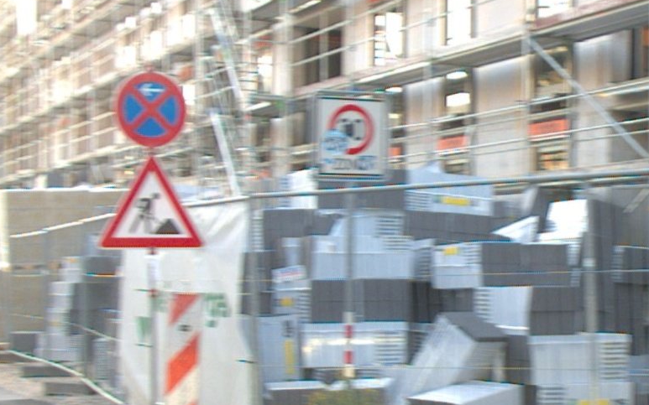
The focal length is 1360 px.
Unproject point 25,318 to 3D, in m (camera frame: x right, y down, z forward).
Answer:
(-5.57, 2.10, 26.51)

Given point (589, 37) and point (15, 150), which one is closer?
point (589, 37)

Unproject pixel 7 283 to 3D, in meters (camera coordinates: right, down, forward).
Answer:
(-5.86, 1.47, 26.39)

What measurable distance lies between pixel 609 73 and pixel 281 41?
1332 centimetres

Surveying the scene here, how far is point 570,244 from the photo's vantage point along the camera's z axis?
625 inches

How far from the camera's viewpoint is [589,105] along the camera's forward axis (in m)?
19.3

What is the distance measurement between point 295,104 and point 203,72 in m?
6.75

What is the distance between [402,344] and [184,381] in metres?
3.17

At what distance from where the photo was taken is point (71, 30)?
151ft

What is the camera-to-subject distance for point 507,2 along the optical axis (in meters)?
21.6

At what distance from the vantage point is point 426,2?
24392 millimetres

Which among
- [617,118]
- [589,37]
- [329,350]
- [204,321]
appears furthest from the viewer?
[617,118]

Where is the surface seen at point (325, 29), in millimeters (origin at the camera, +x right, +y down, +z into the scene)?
(30, -3273, 27405)

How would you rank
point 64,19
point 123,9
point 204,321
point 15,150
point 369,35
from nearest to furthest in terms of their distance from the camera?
point 204,321 → point 369,35 → point 123,9 → point 64,19 → point 15,150

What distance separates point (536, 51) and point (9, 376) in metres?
10.1

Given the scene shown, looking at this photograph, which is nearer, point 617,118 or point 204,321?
point 204,321

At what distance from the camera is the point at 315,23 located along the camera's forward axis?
2934 centimetres

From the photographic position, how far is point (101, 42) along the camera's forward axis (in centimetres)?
4508

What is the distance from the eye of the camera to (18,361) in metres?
23.7

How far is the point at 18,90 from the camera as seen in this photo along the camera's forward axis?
188 feet

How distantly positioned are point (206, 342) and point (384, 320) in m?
3.02

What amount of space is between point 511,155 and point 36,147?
1591 inches

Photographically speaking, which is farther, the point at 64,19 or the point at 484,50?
the point at 64,19
